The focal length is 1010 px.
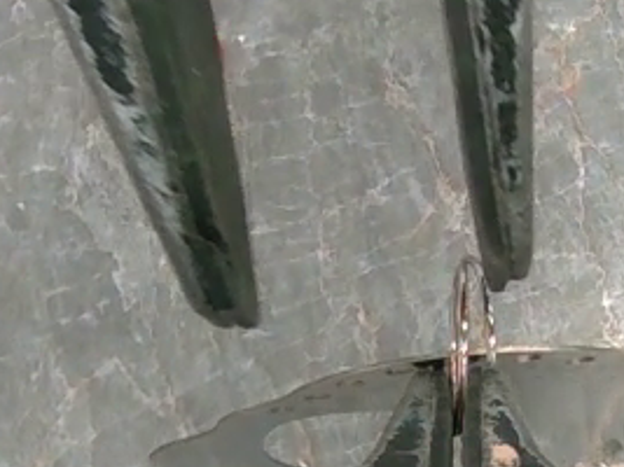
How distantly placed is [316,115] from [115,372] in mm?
145

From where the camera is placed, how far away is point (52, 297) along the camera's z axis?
1.553 feet

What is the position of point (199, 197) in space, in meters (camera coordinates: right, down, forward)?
(-0.011, -0.004, 0.105)

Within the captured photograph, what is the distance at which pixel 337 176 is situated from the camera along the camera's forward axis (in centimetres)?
45.9

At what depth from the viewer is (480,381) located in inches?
5.38

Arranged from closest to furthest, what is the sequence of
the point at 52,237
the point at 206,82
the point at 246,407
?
the point at 206,82 < the point at 246,407 < the point at 52,237

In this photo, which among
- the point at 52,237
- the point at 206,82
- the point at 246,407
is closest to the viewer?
the point at 206,82

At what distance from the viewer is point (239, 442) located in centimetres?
42.6

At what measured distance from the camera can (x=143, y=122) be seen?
0.332ft

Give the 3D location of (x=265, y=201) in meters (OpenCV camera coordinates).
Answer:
(-0.019, -0.014, 0.463)

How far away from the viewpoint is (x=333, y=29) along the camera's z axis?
486mm

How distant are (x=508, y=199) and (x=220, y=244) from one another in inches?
1.20

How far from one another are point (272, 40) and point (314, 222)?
0.317 feet

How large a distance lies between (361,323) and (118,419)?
111mm

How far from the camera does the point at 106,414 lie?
0.448 metres

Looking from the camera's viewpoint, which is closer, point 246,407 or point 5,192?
point 246,407

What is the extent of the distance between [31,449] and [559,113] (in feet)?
0.890

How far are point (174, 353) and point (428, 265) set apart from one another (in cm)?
11.6

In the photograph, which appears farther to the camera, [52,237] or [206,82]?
[52,237]

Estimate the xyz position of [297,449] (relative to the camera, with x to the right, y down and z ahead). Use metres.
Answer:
(-0.005, 0.089, 0.420)

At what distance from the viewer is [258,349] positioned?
17.35 inches

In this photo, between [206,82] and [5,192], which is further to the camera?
[5,192]

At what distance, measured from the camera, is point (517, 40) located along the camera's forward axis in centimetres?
9.7
